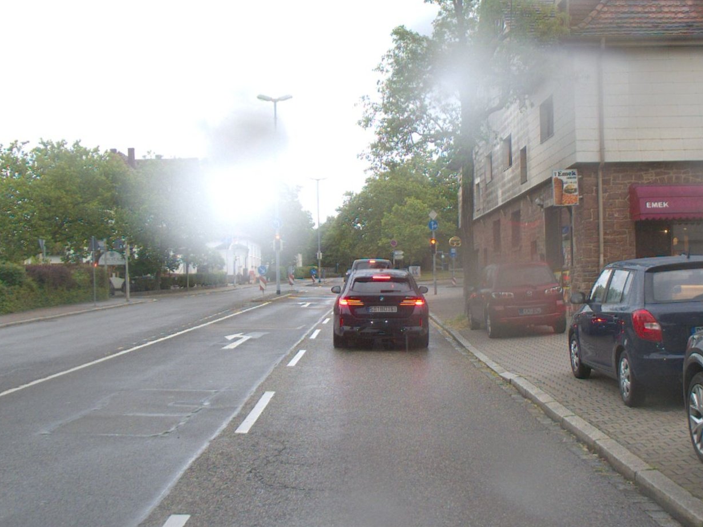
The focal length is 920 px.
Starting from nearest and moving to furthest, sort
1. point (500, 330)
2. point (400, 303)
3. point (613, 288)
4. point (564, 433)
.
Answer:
point (564, 433) → point (613, 288) → point (400, 303) → point (500, 330)

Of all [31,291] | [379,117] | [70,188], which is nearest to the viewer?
[379,117]

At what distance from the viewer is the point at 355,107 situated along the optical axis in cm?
2486

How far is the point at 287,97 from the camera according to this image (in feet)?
166

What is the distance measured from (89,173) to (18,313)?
1497 inches

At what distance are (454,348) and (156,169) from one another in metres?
61.7

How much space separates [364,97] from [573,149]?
5.75 meters

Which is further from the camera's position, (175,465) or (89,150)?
(89,150)

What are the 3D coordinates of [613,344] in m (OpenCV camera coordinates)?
(2.65, 0.78, 9.24)

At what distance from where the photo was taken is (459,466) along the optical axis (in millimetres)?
7172

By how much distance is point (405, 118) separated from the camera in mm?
24342

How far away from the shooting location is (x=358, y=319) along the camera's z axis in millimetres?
17339

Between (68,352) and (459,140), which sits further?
(459,140)

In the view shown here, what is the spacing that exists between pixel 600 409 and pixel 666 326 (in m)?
1.03

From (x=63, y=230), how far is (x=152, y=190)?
8875 millimetres

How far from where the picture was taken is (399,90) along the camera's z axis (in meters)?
23.3

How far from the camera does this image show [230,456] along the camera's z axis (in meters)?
7.43

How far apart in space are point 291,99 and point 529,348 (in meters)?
35.9

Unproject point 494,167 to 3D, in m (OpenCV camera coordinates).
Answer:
(5.50, -3.50, 35.29)

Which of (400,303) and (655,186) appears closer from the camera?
(400,303)

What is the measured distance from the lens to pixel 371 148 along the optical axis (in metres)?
27.1

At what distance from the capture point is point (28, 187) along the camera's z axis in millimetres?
70477

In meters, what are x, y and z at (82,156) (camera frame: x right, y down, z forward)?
(-21.73, -8.25, 75.53)
